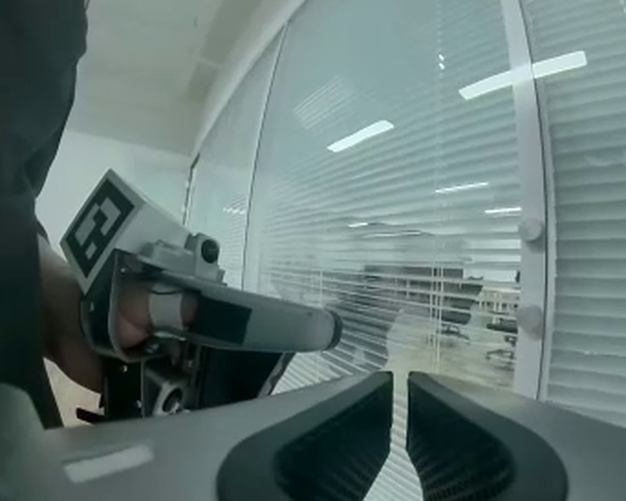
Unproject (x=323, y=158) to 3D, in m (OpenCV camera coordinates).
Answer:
(0.017, -0.222, 0.658)

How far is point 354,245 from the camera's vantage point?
0.530 m

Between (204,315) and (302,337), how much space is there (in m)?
0.055

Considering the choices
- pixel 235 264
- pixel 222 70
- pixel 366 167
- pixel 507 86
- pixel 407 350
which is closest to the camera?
pixel 507 86

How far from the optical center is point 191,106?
2.809 metres

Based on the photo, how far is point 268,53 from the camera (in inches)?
47.49

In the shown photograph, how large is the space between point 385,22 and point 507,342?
0.700m

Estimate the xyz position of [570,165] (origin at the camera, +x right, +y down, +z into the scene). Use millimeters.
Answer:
(291, -104, 220)

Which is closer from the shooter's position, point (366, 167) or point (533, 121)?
point (533, 121)

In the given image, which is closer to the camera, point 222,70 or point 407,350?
point 407,350

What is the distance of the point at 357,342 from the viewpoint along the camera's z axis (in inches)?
19.76

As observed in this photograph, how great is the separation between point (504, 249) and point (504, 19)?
1.215ft

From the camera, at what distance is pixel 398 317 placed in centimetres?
42.4

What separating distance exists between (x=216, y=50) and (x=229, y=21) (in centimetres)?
35.2

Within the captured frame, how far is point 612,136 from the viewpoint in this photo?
175 mm

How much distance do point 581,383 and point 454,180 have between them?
316 millimetres

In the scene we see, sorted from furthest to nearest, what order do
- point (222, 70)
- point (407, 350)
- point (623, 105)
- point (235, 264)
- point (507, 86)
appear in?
point (222, 70)
point (235, 264)
point (407, 350)
point (507, 86)
point (623, 105)

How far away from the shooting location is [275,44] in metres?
1.155

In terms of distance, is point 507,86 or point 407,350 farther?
point 407,350

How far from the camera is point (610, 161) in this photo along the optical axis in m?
0.180

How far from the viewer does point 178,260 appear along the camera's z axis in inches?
7.16

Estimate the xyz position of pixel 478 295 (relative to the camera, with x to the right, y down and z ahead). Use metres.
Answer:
(0.208, 0.061, 0.307)

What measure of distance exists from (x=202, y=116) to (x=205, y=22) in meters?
0.877
